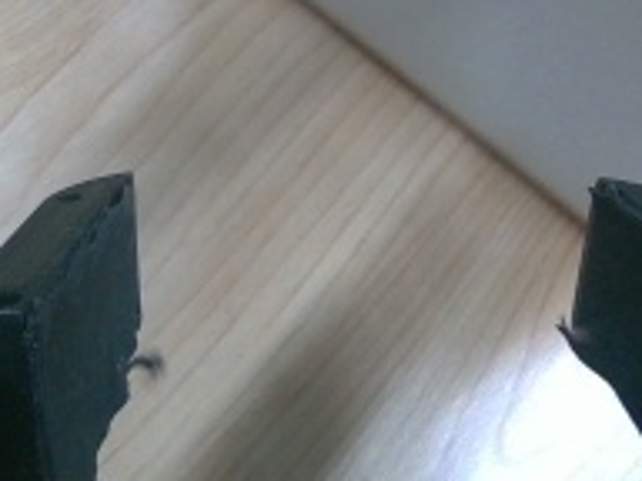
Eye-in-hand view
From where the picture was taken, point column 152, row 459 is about 139mm away.
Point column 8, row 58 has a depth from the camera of 165mm.
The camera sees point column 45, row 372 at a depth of 71mm.
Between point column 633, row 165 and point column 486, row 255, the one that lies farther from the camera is point column 486, row 255.
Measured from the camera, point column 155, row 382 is 144mm away.
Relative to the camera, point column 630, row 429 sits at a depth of 155mm.
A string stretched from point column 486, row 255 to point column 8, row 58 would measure 120mm.
